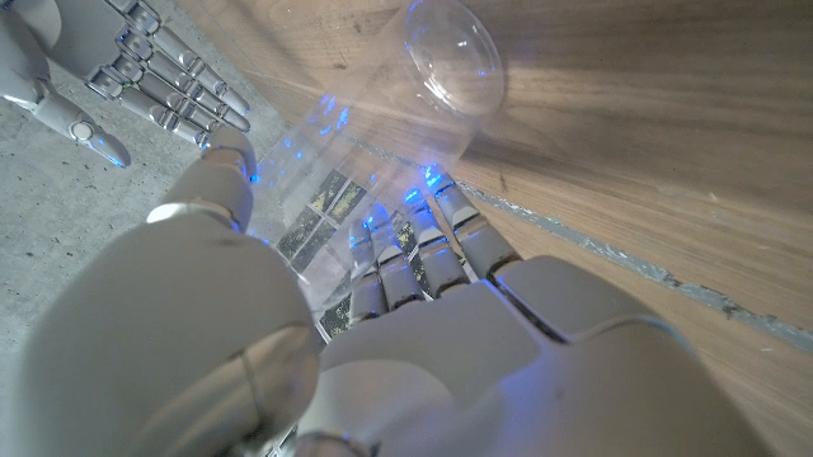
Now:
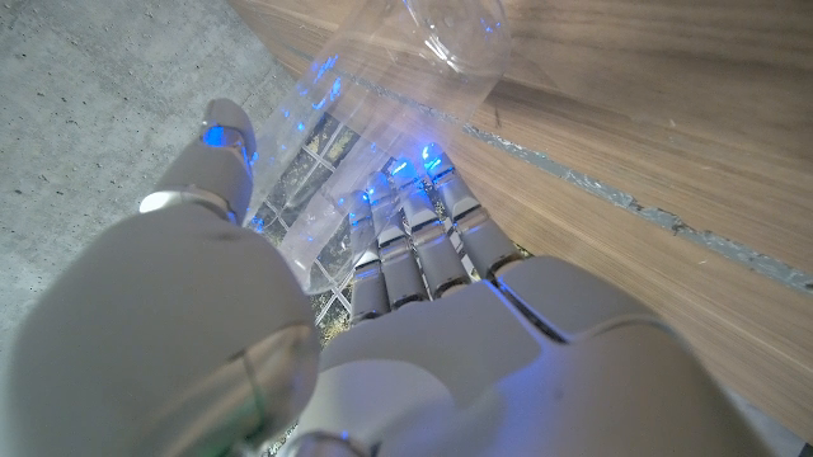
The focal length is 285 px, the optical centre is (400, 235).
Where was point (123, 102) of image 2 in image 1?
[142, 167]
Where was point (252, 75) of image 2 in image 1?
[265, 139]
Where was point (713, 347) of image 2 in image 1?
[789, 445]
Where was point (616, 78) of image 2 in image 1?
[638, 148]
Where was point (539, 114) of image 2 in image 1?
[549, 181]
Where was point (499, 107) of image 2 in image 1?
[505, 172]
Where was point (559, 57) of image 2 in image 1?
[568, 126]
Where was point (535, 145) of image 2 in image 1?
[546, 211]
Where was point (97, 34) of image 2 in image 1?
[125, 109]
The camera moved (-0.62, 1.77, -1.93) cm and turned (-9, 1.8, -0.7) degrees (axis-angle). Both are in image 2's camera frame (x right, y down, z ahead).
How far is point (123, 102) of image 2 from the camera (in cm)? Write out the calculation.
Same point in image 1: (142, 167)
Lens distortion: small, but non-square pixels can throw off triangulation
Depth ≈ 63.4 cm
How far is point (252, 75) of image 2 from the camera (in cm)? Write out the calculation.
Same point in image 1: (265, 139)
Lens distortion: small, but non-square pixels can throw off triangulation
Depth ≈ 76.0 cm
